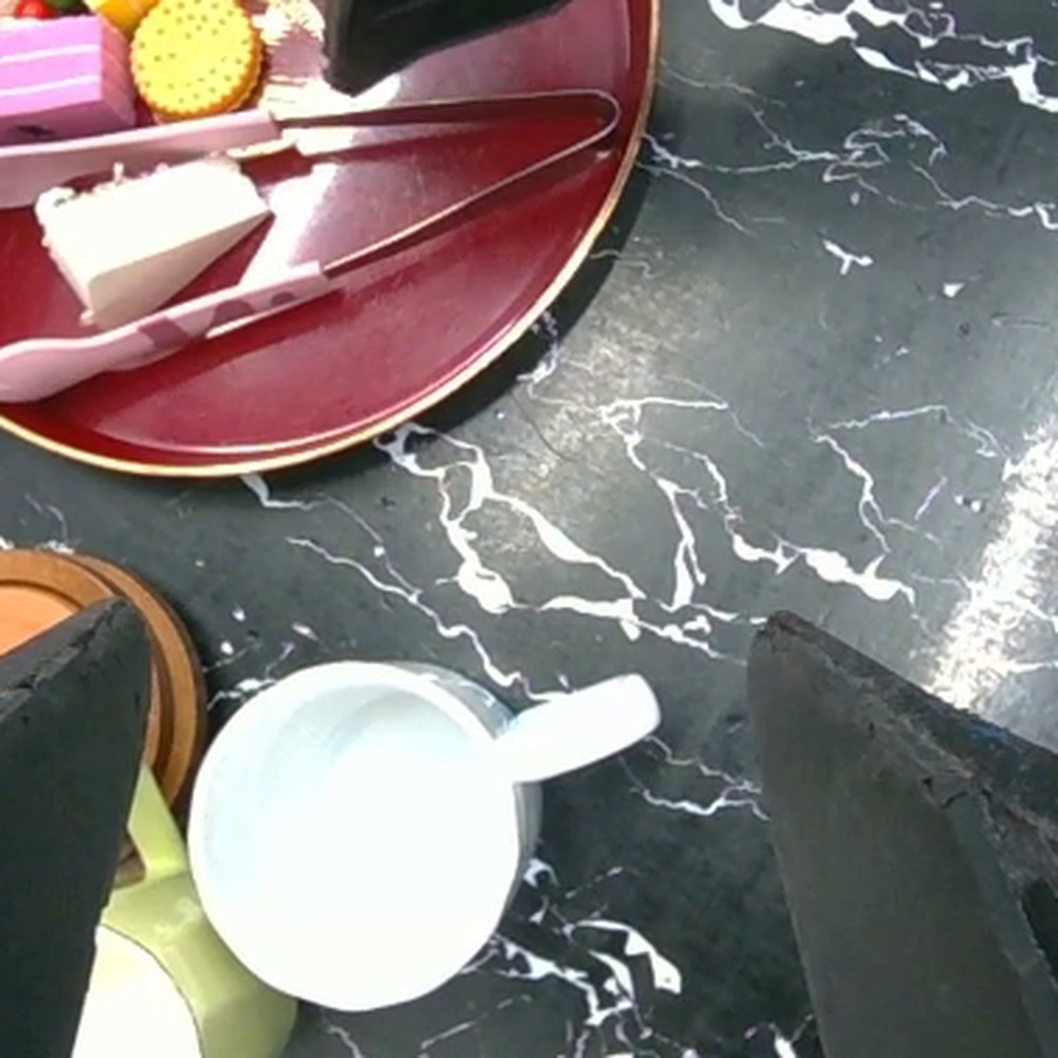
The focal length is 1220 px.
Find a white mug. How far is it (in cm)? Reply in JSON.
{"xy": [365, 813], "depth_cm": 31.4}
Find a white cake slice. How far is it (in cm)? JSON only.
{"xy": [141, 230], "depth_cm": 39.7}
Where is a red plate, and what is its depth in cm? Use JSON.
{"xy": [264, 398], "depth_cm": 41.9}
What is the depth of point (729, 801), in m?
0.381
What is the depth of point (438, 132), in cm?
42.0
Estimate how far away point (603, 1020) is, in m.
0.379
